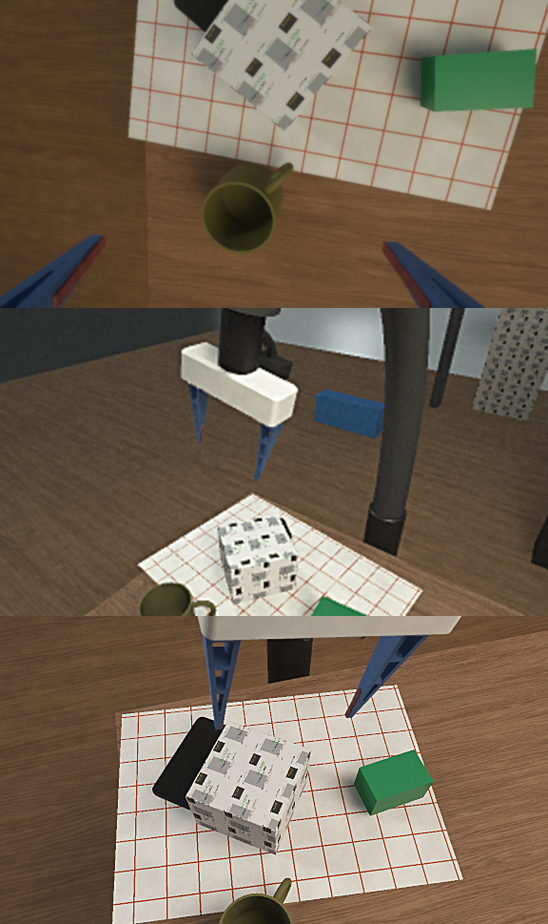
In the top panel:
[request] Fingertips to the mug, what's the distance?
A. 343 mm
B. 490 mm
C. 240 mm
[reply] A
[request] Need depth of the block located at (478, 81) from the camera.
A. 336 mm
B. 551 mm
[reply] A
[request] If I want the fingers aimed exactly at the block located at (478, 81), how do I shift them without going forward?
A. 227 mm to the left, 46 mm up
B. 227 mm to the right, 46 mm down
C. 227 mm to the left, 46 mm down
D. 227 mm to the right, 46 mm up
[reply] D
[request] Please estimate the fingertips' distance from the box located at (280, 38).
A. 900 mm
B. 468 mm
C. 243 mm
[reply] C
